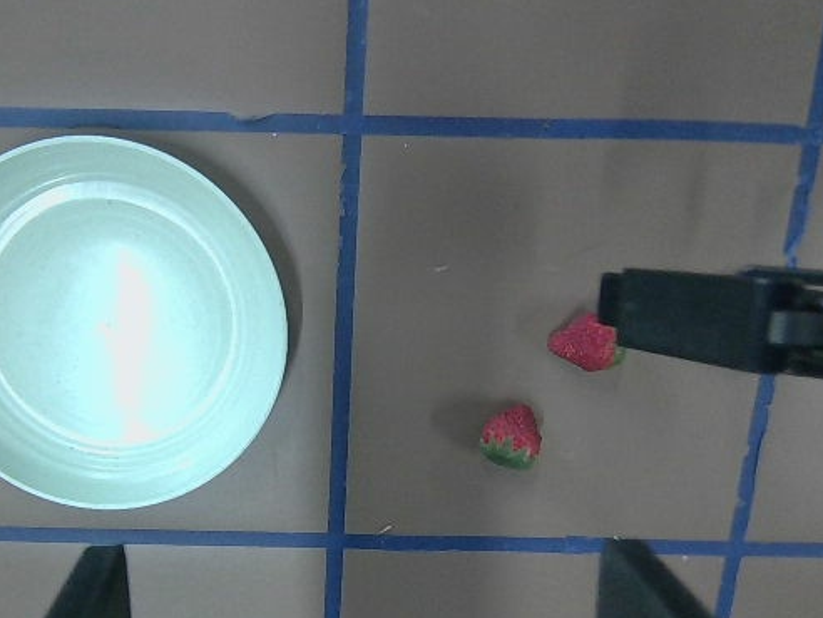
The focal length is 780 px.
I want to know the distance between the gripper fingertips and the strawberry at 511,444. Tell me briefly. The strawberry at 511,444 sits 28.4cm from the gripper's fingertips.
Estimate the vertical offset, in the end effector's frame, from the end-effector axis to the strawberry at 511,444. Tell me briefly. Shift 5.7cm down.
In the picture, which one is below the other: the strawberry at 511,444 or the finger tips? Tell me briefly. In the picture, the finger tips are below the strawberry at 511,444.
